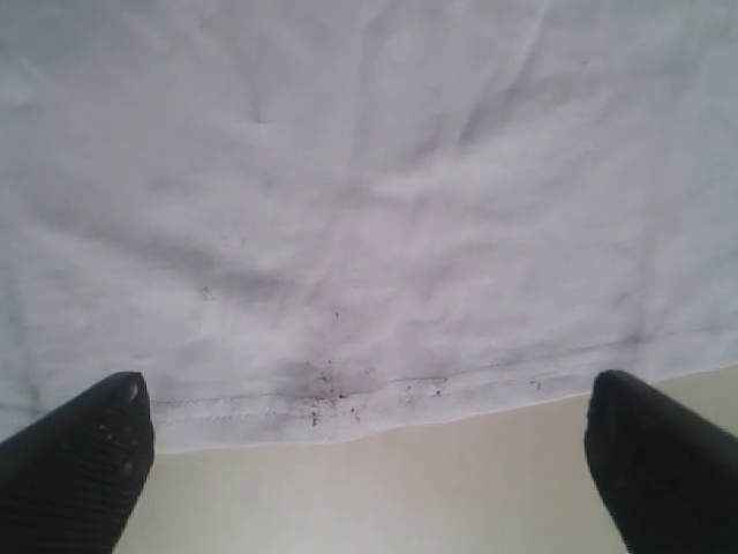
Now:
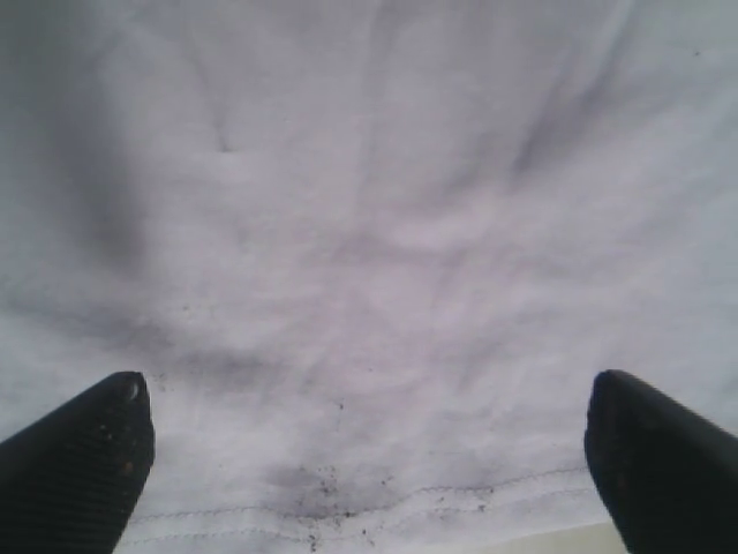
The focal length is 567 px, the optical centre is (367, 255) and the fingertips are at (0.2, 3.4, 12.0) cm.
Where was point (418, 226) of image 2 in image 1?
[393, 180]
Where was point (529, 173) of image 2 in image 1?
[471, 144]
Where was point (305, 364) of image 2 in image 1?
[311, 282]
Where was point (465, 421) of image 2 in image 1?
[426, 327]
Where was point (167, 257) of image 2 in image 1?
[212, 200]
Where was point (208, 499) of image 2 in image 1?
[235, 387]
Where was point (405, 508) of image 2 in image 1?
[382, 393]
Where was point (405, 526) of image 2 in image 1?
[382, 407]
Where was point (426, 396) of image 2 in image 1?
[398, 307]
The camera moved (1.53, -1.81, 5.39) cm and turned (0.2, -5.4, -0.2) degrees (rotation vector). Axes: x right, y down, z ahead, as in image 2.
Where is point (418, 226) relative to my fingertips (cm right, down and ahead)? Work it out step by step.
In image 1: (393, 180)
Lens distortion: small
Corrected for the turn = (393, 180) rotated by (-0.2, 5.4, 0.2) degrees = (447, 182)
Disparity in y = 182 − 226 = -44 px
Pixels from centre = 182 − 255 = -73 px
Depth = (focal length × move down − pixels from centre × move ahead) / disparity = (567 × (-1.81) − (-73) × 5.39) / (-44) = (-1026.27 − (-393.47)) / (-44) = -632.8 / (-44) = 14.4 cm
Right of the camera = (x − centre x) × depth / focal length = (418 − 367) × 14.4 / 567 = 1.3 cm
Down from the camera = (y − centre y) × depth / focal length = (226 − 255) × 14.4 / 567 = -0.7 cm
Offset = (right, down, depth) − fingertips = (1.3, -0.7, 14.4) − (0.2, 3.4, 12.0) = (1.1, -4.1, 2.4) cm
Would closing now pinch that exact spot? no
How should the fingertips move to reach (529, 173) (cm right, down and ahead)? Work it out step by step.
In image 1: (471, 144)
Lens distortion: small
Corrected for the turn = (471, 144) rotated by (-0.2, 5.4, 0.2) degrees = (528, 144)
Disparity in y = 144 − 173 = -29 px
Pixels from centre = 144 − 255 = -111 px
Depth = (focal length × move down − pixels from centre × move ahead) / disparity = (567 × (-1.81) − (-111) × 5.39) / (-29) = (-1026.27 − (-598.29)) / (-29) = -427.98 / (-29) = 14.8 cm
Right of the camera = (x − centre x) × depth / focal length = (529 − 367) × 14.8 / 567 = 4.2 cm
Down from the camera = (y − centre y) × depth / focal length = (173 − 255) × 14.8 / 567 = -2.1 cm
Offset = (right, down, depth) − fingertips = (4.2, -2.1, 14.8) − (0.2, 3.4, 12.0) = (4.0, -5.5, 2.8) cm
Would closing now pinch that exact spot? no
